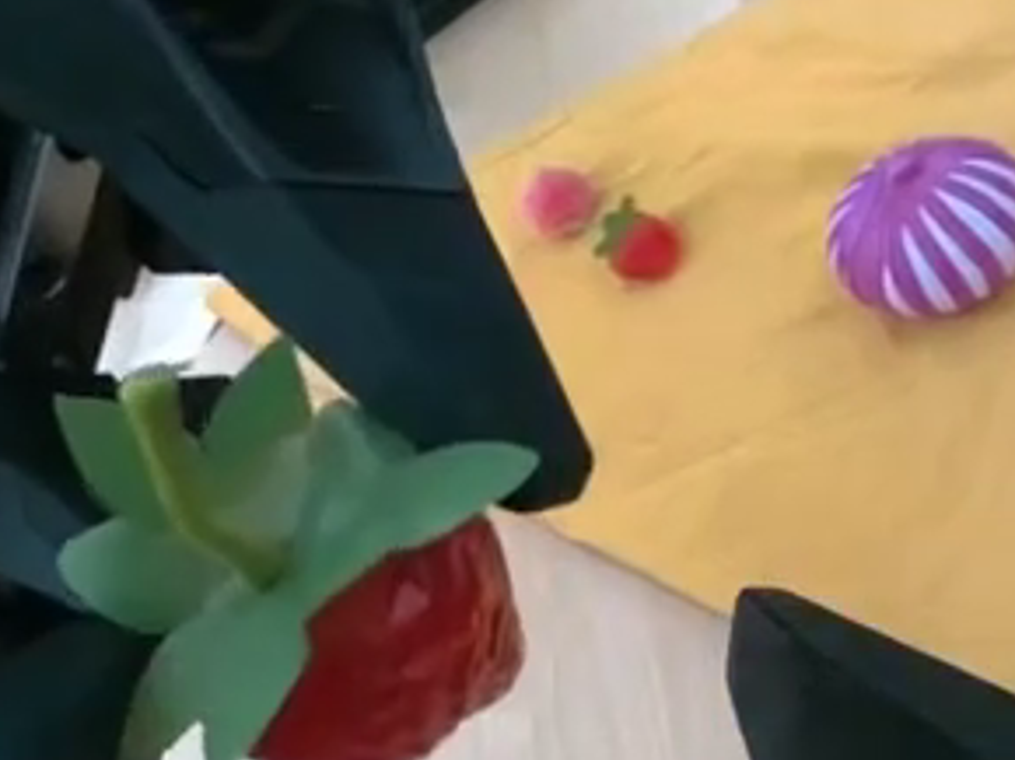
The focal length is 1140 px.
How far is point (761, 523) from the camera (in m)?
0.336
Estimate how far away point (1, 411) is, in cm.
14.3
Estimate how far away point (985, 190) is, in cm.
30.6
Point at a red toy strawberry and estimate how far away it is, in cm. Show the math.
Location: (383, 625)
Endpoints: (61, 562), (502, 562)
Apparent span = 502 - 61 = 441 px
True span ≈ 3.7 cm
Distance = focal length * true span / apparent span = 1140 * 3.7 / 441 = 9.6 cm
